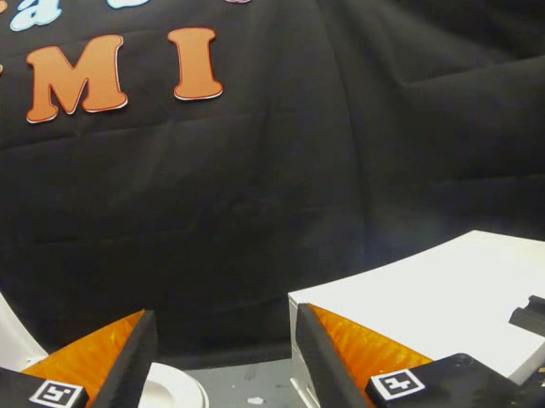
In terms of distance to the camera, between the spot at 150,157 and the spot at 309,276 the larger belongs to the spot at 309,276.
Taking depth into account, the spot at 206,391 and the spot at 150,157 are 122.6 centimetres apart.
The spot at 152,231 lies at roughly 109.8 centimetres from the camera.
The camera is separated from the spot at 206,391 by 111.8 centimetres.
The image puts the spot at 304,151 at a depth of 122.8 centimetres.
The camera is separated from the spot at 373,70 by 109.0 centimetres.
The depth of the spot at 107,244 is 105.3 centimetres.
